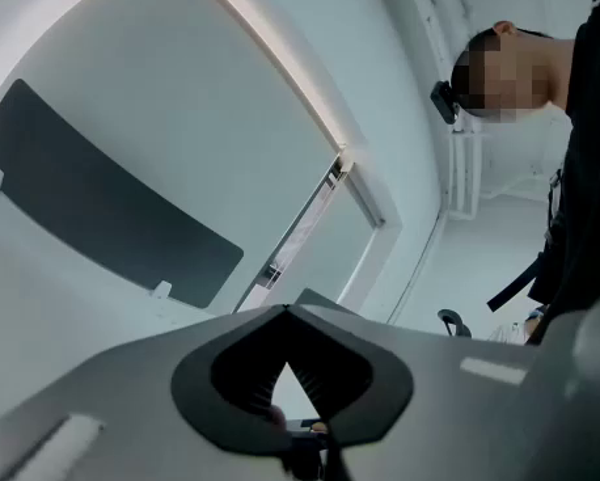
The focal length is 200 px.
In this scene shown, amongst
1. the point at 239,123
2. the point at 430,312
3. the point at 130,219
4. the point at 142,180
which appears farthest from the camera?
the point at 430,312

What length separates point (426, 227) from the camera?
82.03 inches

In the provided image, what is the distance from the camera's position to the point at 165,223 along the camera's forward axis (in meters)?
0.456

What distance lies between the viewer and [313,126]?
2.864 ft

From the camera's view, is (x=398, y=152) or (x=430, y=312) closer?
(x=398, y=152)

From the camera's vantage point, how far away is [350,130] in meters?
0.915

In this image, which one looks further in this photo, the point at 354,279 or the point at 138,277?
the point at 354,279

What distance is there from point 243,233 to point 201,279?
30.5 centimetres

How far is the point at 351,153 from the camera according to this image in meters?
1.084

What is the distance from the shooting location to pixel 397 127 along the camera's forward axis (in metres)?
1.107

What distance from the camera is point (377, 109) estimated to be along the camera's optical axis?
0.926m

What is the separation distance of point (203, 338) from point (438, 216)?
303.0cm

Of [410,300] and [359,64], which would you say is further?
[410,300]

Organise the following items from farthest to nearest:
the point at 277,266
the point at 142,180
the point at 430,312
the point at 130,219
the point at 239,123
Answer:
1. the point at 430,312
2. the point at 277,266
3. the point at 239,123
4. the point at 142,180
5. the point at 130,219

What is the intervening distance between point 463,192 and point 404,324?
1763 mm

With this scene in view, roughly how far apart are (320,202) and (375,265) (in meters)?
0.776

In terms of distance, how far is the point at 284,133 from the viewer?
0.789 meters

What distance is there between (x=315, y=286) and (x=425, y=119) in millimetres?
1702

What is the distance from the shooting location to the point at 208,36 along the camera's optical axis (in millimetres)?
446

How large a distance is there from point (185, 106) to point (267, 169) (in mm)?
407

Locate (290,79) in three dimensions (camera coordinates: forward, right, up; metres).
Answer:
(0.706, -0.037, 0.717)

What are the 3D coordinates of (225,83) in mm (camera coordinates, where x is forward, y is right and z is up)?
(562, -273, 577)

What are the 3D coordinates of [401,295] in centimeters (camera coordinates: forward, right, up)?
(218.2, 118.3, -66.3)
